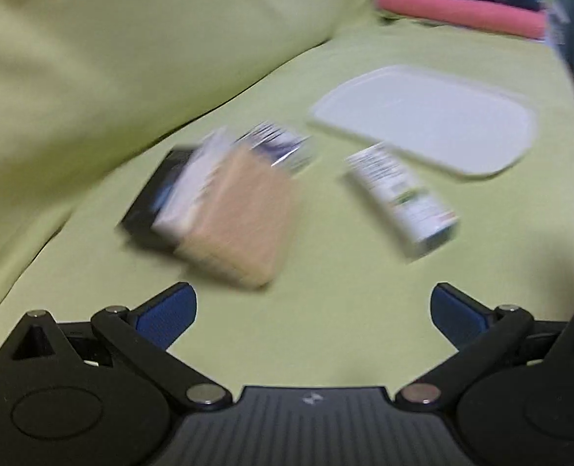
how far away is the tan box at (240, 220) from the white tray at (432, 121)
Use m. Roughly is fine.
0.29 m

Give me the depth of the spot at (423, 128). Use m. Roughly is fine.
0.41 m

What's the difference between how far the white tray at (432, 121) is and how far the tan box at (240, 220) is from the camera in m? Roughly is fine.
0.14 m

